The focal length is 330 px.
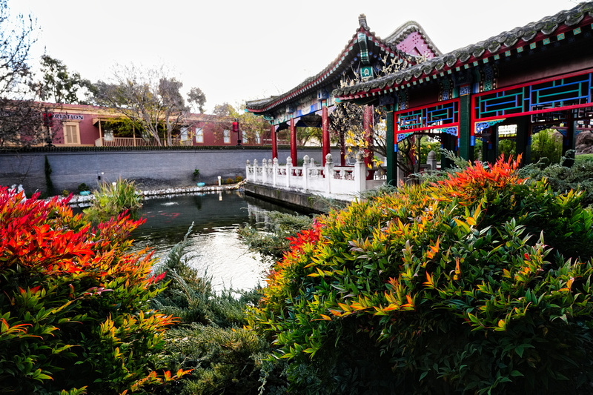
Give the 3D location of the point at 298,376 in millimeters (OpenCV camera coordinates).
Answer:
(8, 735, 1363)

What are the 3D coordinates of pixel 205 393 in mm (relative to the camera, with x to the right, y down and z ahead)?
(-427, 919, 1562)

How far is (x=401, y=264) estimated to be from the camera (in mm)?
1269

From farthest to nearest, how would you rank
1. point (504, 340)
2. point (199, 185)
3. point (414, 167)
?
point (199, 185)
point (414, 167)
point (504, 340)

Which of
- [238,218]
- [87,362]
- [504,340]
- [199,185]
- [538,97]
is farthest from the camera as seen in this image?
[199,185]

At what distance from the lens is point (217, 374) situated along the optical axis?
1606 millimetres

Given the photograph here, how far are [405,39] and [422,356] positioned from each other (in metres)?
10.5

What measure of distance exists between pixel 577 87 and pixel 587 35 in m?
0.84

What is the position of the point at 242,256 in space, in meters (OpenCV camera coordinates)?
(-0.98, 1.09, 6.09)

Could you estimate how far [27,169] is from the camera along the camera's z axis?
631 inches

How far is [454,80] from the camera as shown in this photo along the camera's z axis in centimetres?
593

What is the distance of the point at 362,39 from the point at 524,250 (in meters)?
8.17

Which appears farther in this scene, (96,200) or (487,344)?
(96,200)

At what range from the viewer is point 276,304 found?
167 centimetres

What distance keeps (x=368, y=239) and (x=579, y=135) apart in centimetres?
2086

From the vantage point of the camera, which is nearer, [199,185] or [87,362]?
[87,362]

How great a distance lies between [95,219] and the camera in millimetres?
7449

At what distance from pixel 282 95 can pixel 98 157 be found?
439 inches

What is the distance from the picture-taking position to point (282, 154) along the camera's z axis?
24484 mm

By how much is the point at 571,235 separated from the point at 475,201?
1.28ft

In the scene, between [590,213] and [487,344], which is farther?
[590,213]

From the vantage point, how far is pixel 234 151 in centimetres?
2217

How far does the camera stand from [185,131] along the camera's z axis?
2434 centimetres
